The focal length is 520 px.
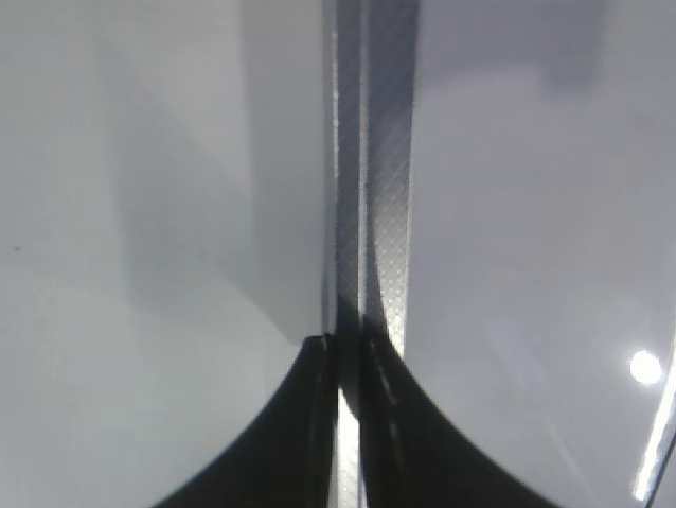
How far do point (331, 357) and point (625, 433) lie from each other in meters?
0.10

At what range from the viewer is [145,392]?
0.470ft

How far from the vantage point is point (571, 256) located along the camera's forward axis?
13.1 centimetres

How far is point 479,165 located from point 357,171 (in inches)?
1.15

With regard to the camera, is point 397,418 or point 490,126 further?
point 490,126

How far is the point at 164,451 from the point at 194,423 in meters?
0.01

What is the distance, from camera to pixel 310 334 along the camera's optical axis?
136 millimetres

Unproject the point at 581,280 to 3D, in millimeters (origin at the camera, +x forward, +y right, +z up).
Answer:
(134, 62, -7)

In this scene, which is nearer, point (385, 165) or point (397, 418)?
point (397, 418)

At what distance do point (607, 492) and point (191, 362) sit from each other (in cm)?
13.3

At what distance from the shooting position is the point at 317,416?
3.34 inches

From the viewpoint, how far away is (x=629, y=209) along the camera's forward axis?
12.7 centimetres

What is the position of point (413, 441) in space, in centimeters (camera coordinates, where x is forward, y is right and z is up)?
(7.7, 1.1, -2.7)

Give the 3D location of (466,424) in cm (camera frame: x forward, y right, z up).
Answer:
(14.9, 3.7, -4.8)

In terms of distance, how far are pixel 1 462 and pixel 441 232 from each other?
0.463 feet

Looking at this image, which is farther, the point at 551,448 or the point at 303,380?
the point at 551,448

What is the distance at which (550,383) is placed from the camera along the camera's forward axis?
14.6 centimetres

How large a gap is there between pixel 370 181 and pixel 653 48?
6.7 cm

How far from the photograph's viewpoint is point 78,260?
128mm

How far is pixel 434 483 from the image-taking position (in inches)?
2.62

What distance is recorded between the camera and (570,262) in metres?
0.13
